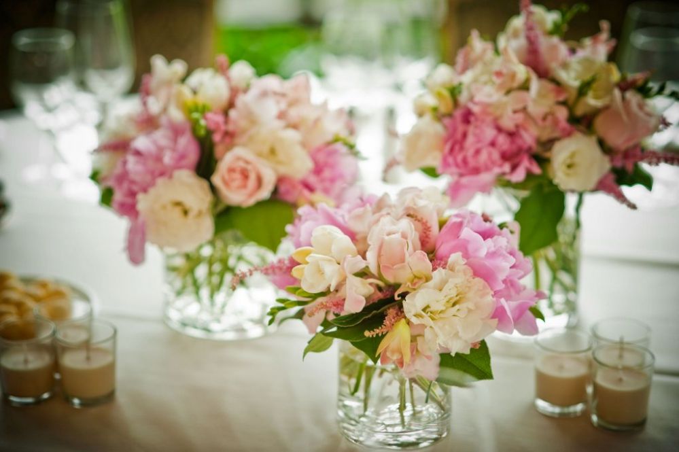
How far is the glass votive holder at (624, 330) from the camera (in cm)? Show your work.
Edge pixels: (590, 329), (651, 334)
Actual span ≈ 5.7 cm
Span in pixels = √((651 - 590)² + (334 - 329)²) = 61 px
Focal length ≈ 1600 px
Depth = focal length · actual span / span in pixels = 1600 · 5.7 / 61 = 149.5 cm
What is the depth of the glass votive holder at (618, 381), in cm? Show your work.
Edge pixels: (622, 343), (622, 430)
Actual span ≈ 7.7 cm
Span in pixels = 430 - 343 = 87 px
Depth = focal length · actual span / span in pixels = 1600 · 7.7 / 87 = 141.6 cm
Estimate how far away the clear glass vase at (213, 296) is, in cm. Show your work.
Edge pixels: (164, 288), (275, 289)
Actual span ≈ 11.2 cm
Span in pixels = √((275 - 164)² + (289 - 288)²) = 111 px
Depth = focal length · actual span / span in pixels = 1600 · 11.2 / 111 = 161.4 cm
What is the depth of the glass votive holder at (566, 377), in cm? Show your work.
Edge pixels: (562, 328), (562, 416)
Actual span ≈ 8.1 cm
Span in pixels = 416 - 328 = 88 px
Depth = focal length · actual span / span in pixels = 1600 · 8.1 / 88 = 147.3 cm
